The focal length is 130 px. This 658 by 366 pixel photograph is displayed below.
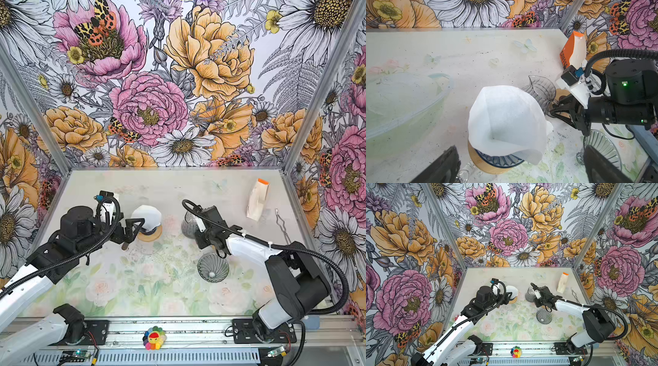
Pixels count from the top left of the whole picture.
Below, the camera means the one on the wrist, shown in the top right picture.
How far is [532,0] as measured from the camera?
1.900 ft

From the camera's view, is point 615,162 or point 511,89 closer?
point 511,89

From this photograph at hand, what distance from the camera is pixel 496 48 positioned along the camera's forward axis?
1.711 feet

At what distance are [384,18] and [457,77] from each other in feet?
0.976

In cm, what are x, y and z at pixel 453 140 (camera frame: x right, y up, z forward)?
(-13.5, -10.6, 32.5)

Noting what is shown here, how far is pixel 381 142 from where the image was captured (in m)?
0.291

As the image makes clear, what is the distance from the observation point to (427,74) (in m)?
0.388

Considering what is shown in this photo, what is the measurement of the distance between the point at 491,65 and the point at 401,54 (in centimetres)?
25.9

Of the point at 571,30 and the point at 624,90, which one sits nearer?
the point at 624,90

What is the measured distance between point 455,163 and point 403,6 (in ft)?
1.763

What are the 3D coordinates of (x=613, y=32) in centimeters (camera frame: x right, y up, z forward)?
(51.6, 28.1, 59.2)

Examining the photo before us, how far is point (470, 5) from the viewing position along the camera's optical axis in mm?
494

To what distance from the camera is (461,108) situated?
36.6 cm

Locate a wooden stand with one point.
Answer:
[490, 168]

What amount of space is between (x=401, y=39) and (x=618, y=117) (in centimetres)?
62.3

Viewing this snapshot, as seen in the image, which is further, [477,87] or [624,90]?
[477,87]

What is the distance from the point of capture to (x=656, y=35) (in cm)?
46.7

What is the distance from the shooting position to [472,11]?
514 mm
